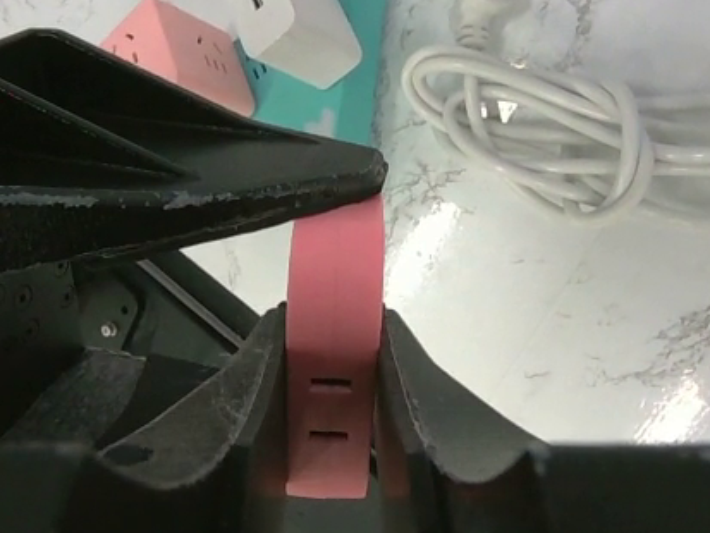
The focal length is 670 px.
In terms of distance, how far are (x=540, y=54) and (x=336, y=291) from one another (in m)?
0.26

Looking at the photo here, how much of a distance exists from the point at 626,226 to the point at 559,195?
0.137 feet

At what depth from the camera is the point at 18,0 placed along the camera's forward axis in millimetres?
502

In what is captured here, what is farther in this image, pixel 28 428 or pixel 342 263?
pixel 28 428

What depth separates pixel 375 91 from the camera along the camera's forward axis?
37.9 centimetres

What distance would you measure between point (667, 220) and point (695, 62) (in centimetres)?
7.4

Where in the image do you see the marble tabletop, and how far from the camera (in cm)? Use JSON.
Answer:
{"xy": [688, 313], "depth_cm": 32.5}

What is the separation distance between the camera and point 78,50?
136 millimetres

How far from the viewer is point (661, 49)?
0.31 metres

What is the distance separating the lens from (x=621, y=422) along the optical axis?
0.35 metres

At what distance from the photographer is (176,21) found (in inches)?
13.47

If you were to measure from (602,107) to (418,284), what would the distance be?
0.14 m

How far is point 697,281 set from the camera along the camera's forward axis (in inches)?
12.63

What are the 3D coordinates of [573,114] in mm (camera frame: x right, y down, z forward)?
(103, -72, 315)

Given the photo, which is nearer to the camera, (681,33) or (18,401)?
(18,401)

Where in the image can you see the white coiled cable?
[602,131]

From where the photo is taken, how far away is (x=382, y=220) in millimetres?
125

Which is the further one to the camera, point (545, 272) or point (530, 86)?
point (545, 272)

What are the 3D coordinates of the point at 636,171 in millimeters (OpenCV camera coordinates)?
(121, -41, 288)
